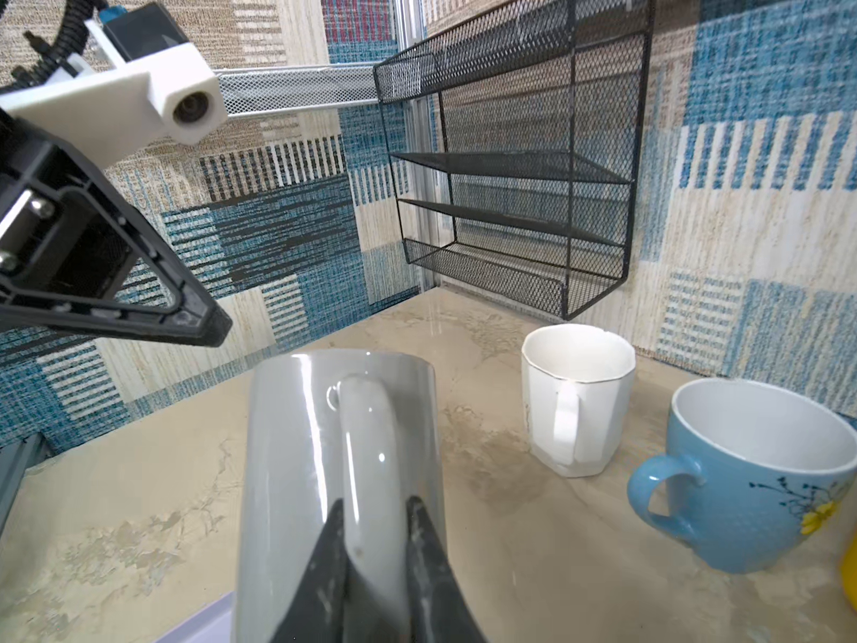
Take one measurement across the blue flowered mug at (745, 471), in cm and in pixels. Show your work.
True size ≈ 12.1 cm
Edges: (701, 557), (788, 390)
Size in the image = sqrt((788 - 701)^2 + (557 - 390)^2) = 188 px
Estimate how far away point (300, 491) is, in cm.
9.7
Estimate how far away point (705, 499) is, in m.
0.23
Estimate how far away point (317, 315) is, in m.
0.73
